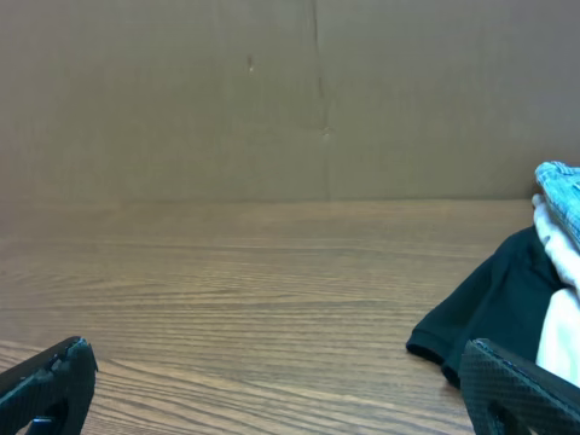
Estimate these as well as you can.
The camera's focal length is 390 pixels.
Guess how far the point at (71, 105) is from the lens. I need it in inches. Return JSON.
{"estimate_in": 26.8}
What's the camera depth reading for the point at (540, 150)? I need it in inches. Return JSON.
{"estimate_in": 21.0}
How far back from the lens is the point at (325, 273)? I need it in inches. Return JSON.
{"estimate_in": 18.0}
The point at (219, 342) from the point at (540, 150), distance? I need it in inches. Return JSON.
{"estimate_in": 19.0}
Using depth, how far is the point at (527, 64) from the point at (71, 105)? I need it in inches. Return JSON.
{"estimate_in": 27.9}
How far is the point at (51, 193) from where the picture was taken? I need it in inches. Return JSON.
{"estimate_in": 31.6}
